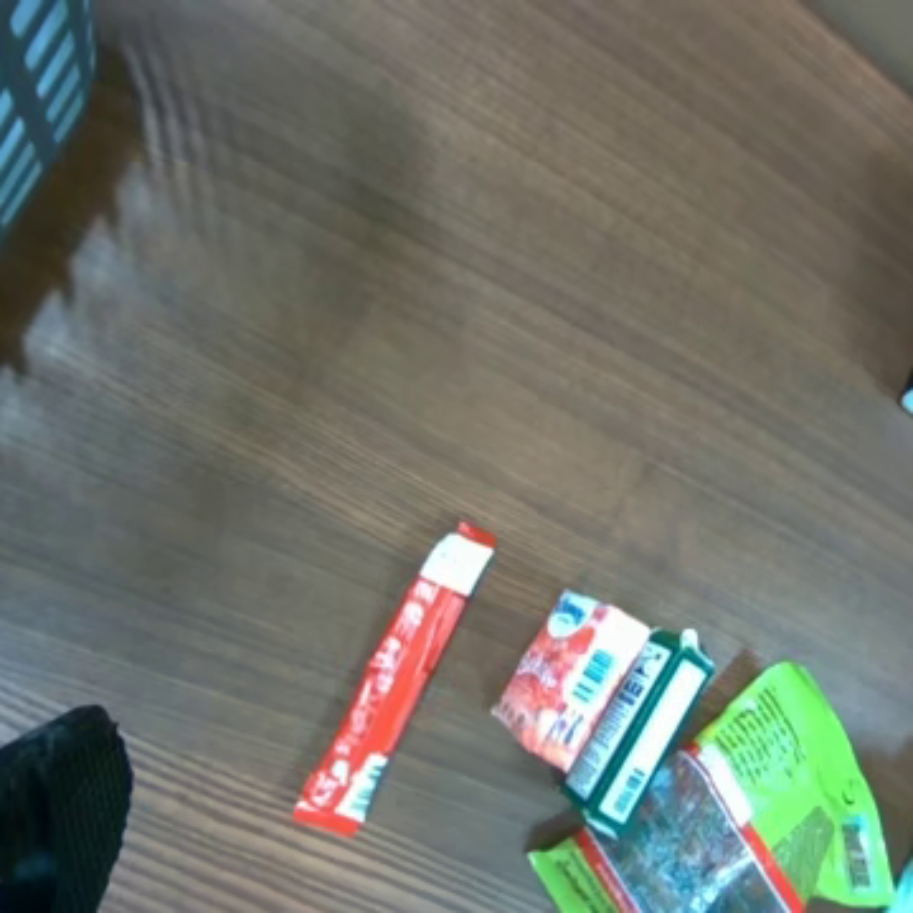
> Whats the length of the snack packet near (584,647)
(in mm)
72 millimeters
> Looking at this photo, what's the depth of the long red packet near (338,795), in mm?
373 millimeters
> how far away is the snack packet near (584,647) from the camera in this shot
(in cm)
37.1 centimeters
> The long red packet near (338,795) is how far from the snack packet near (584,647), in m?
0.131 meters
